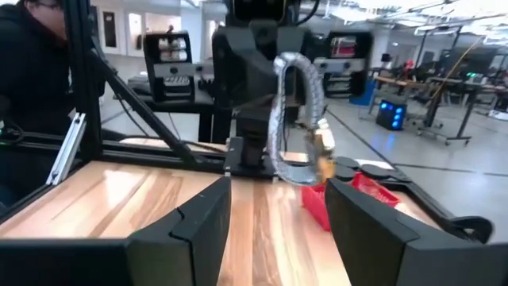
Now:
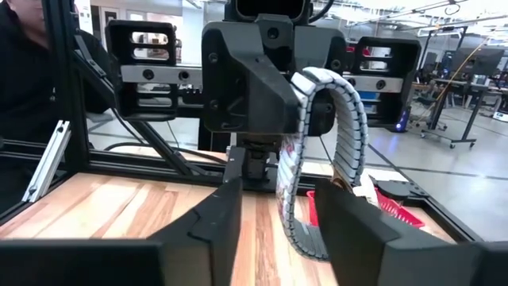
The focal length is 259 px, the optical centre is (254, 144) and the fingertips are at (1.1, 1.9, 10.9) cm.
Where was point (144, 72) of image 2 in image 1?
[171, 69]
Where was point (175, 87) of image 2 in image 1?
[192, 79]
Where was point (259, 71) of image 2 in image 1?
[253, 60]
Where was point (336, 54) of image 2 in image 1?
[309, 45]
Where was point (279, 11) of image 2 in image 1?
[268, 16]
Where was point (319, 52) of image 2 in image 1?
[295, 45]
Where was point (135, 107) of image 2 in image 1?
[162, 96]
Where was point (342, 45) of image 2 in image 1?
[313, 39]
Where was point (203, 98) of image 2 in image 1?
[214, 84]
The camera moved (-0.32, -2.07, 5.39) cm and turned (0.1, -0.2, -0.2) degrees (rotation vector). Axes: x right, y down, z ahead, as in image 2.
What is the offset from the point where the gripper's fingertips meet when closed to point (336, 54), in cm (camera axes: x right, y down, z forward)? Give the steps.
Match in image 1: (309, 45)
Lens distortion: small
With the camera's turn undone = (309, 45) rotated by (-0.1, 0.2, 0.2) degrees = (310, 46)
Parallax in x = 310 − 336 = -26 px
Pixels from centre = 310 − 254 = 56 px
Depth = (focal length × move right − pixels from centre × move ahead) / parallax = (259 × (-0.32) − 56 × 5.39) / (-26) = (-82.88 − 301.84) / (-26) = -384.72 / (-26) = 14.8 cm
Right of the camera = (x − centre x) × depth / focal length = (336 − 254) × 14.8 / 259 = 4.7 cm
Down from the camera = (y − centre y) × depth / focal length = (54 − 144) × 14.8 / 259 = -5.1 cm
From the fingertips = (right, down, depth) − fingertips = (4.7, -5.1, 14.8) − (1.1, 1.9, 10.9) = (3.6, -7.0, 3.9) cm
Between the fingers? no
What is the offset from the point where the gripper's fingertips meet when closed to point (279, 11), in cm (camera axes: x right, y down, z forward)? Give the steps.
Match in image 1: (268, 16)
Lens distortion: small
With the camera's turn undone = (268, 16) rotated by (-0.1, 0.2, 0.2) degrees = (269, 17)
Parallax in x = 269 − 279 = -10 px
Pixels from centre = 269 − 254 = 15 px
Depth = (focal length × move right − pixels from centre × move ahead) / parallax = (259 × (-0.32) − 15 × 5.39) / (-10) = (-82.88 − 80.85) / (-10) = -163.73 / (-10) = 16.4 cm
Right of the camera = (x − centre x) × depth / focal length = (279 − 254) × 16.4 / 259 = 1.6 cm
Down from the camera = (y − centre y) × depth / focal length = (11 − 144) × 16.4 / 259 = -8.4 cm
From the fingertips = (right, down, depth) − fingertips = (1.6, -8.4, 16.4) − (1.1, 1.9, 10.9) = (0.5, -10.3, 5.5) cm
Between the fingers? no
